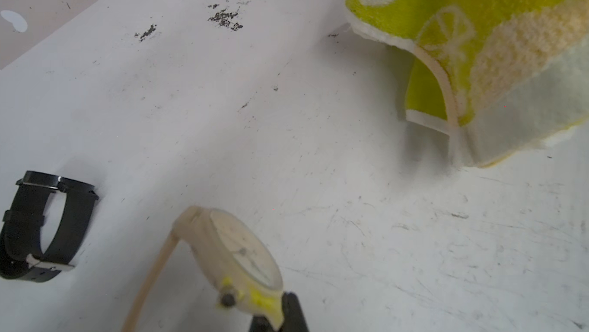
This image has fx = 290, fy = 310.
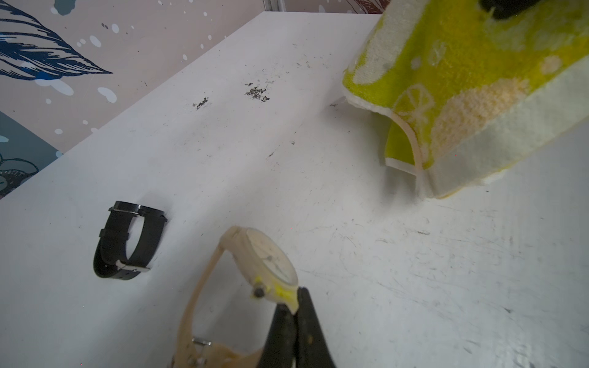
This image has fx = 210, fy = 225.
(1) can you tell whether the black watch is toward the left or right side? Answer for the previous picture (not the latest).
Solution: Left.
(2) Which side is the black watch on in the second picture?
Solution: Left.
